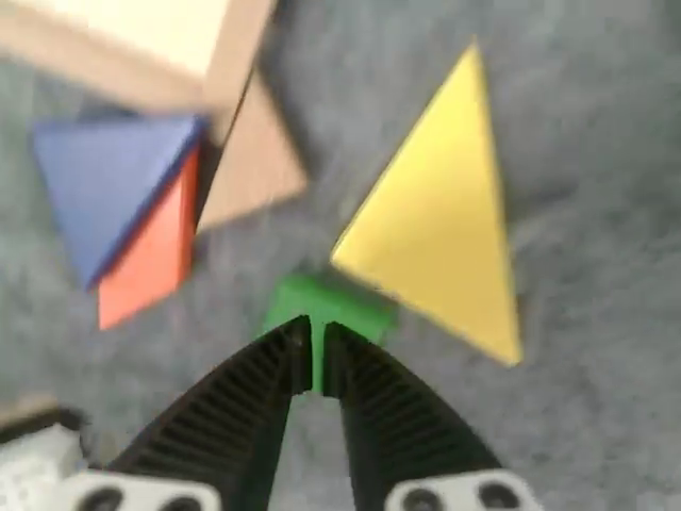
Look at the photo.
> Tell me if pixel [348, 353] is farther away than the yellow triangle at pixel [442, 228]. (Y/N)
N
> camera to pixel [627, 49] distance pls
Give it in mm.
121 millimetres
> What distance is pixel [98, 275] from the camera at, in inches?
5 inches
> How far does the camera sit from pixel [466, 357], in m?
0.16 metres
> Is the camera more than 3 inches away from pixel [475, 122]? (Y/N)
Y
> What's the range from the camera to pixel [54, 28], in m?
0.11 metres
